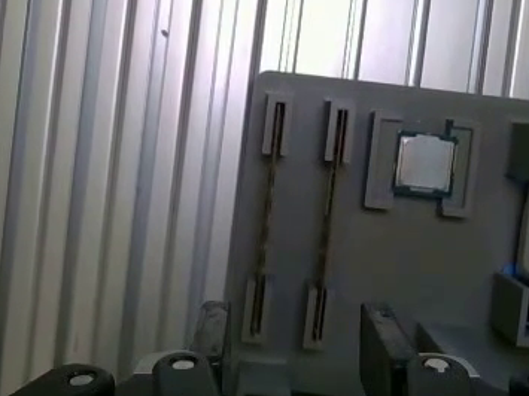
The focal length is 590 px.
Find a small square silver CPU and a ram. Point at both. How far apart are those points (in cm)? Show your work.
Small square silver CPU: at (426, 164), depth: about 34.6 cm
Ram: at (324, 221), depth: about 35.7 cm
Difference across the image: about 6.9 cm
Depth difference = 35.7 - 34.6 = 1.1 cm
Straight-line distance = sqrt(difference across the image^2 + depth difference^2) = sqrt(6.9^2 + 1.1^2) = 7.0 cm
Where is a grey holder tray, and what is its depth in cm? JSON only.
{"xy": [417, 267], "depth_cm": 35.9}
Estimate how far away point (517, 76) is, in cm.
36.4
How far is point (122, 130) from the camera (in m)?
0.36
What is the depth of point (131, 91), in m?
0.36
